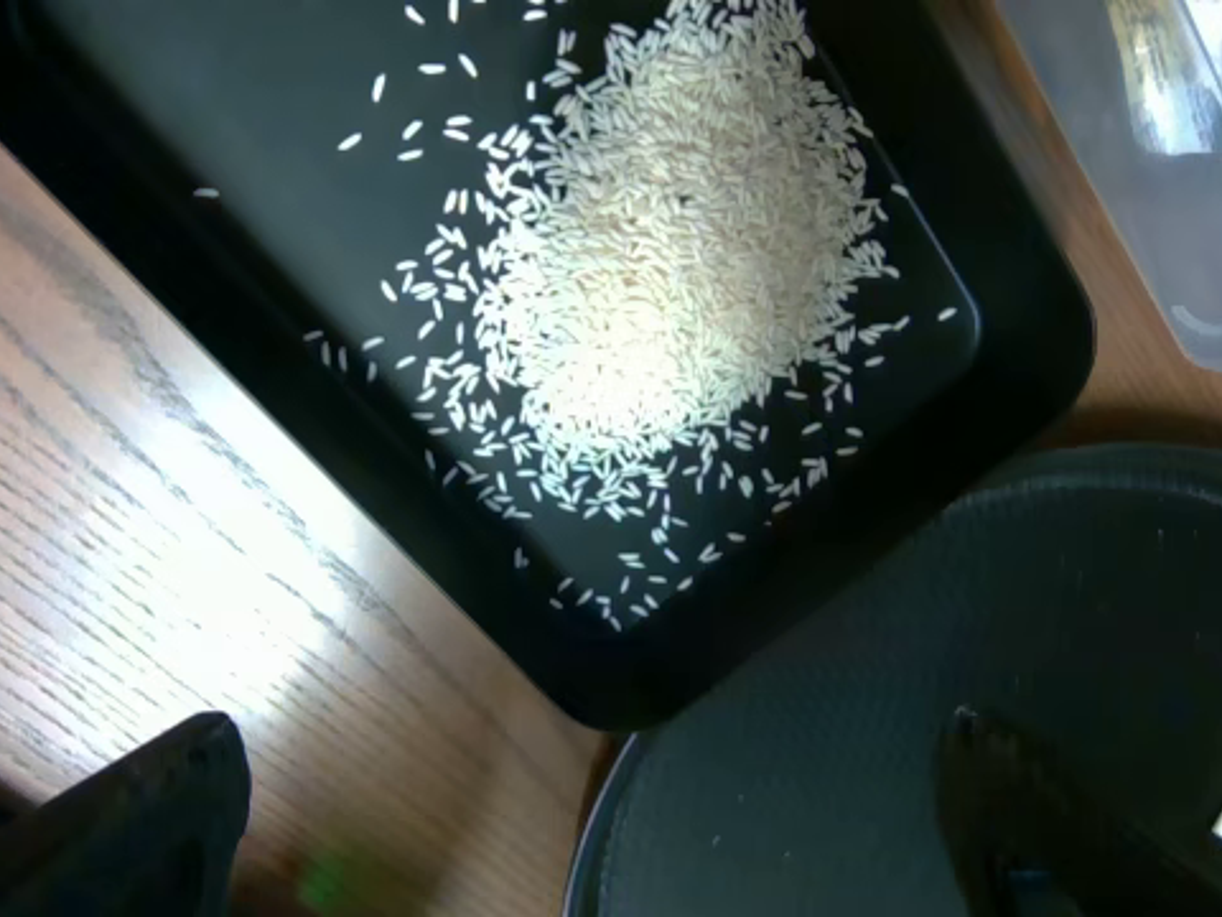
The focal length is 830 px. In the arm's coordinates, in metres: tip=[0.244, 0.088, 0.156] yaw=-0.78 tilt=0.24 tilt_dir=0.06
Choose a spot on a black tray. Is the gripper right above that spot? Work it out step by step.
Black tray: at (156, 100)
Going straight down, the gripper lands at: (507, 422)
Gap right in the image: about -0.090 m
Gap up in the image: about 0.090 m
Image right, in the arm's axes = (cos(yaw), sin(yaw)) = (cos(-0.78), sin(-0.78)) = (0.711, -0.703)
Image up, in the arm's axes = (-sin(yaw), cos(yaw)) = (0.703, 0.711)
Move = gap right * image right + gap up * image up = -0.090 * (0.711, -0.703) + 0.090 * (0.703, 0.711) = (-0.001, 0.127) m
New position = tip + move = (0.244, 0.088) + (-0.001, 0.127) = (0.243, 0.215) m
Distance to move = sqrt((-0.001)^2 + 0.127^2) = 0.127 m
Lined up (within 0.02 m)? 0.127 >= 0.02, so no
